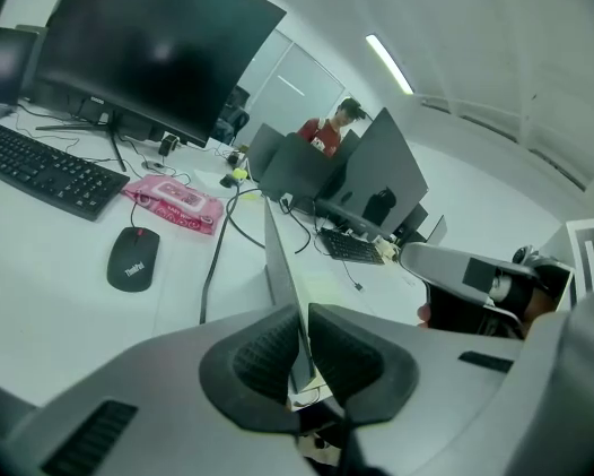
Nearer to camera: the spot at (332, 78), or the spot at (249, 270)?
The spot at (249, 270).
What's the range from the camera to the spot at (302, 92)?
8 ft.
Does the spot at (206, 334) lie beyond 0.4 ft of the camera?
No.
